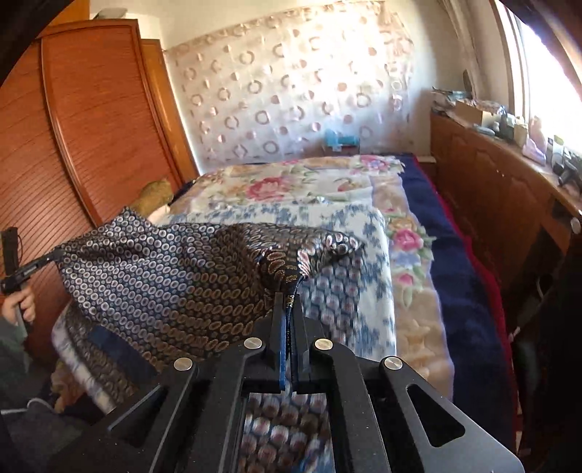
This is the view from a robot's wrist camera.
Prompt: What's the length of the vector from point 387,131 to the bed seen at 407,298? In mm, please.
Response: 1690 millimetres.

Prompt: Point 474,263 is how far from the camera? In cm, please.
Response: 49.7 centimetres.

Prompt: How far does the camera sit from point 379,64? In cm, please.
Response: 127.8 centimetres.

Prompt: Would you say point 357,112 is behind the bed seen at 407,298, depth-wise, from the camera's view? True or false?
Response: True.

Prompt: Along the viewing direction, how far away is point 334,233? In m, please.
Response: 0.308 metres.

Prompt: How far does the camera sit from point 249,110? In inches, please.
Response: 70.6 inches.

